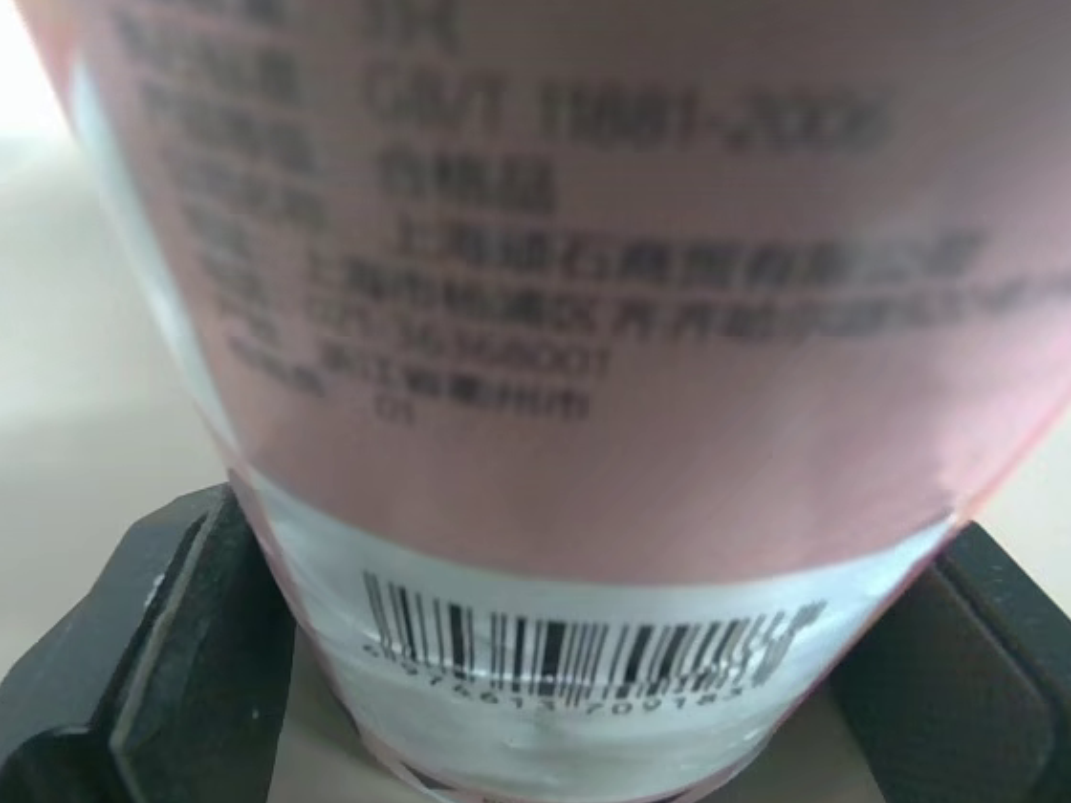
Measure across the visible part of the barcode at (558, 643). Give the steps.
Real span ~ 3.1 cm
Edge pixels: (372, 632), (782, 658)
Span in the image = sqrt((782 - 372)**2 + (658 - 632)**2) = 411 px
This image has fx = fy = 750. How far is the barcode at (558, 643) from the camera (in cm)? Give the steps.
Distance from the camera = focal length * real span / span in the image = 750 * 3.1 / 411 = 5.7 cm
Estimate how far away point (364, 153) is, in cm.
3.5
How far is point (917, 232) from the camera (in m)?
0.04
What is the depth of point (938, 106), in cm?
3.2
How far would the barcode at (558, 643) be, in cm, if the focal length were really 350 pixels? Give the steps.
Distance from the camera = focal length * real span / span in the image = 350 * 3.1 / 411 = 2.6 cm
